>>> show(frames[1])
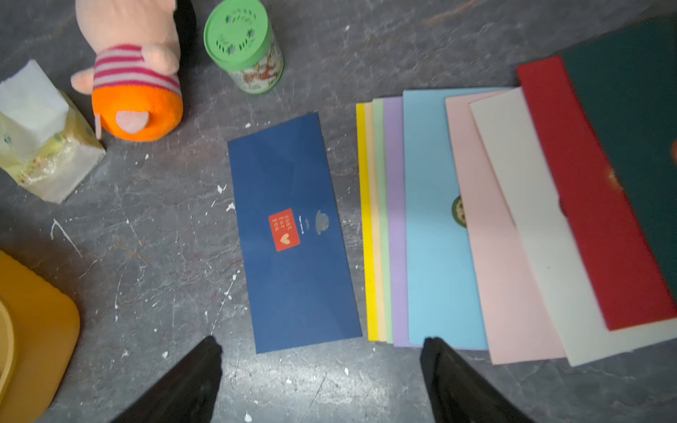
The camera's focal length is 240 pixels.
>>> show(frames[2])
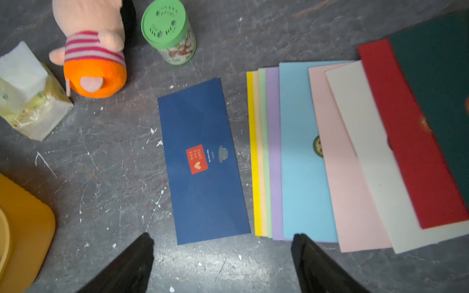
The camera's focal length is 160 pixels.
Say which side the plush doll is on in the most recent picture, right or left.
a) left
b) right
a
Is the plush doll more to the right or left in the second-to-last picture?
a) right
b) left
b
